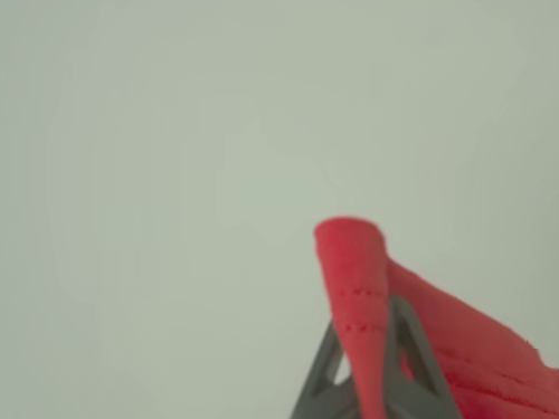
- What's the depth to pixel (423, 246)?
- About 21 in
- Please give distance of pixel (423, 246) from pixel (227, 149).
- About 8 in
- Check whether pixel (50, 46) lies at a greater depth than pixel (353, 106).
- No
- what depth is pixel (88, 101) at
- About 17 in
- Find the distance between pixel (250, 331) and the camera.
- About 19 in
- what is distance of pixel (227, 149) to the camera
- About 19 in
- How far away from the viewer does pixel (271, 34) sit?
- About 19 in
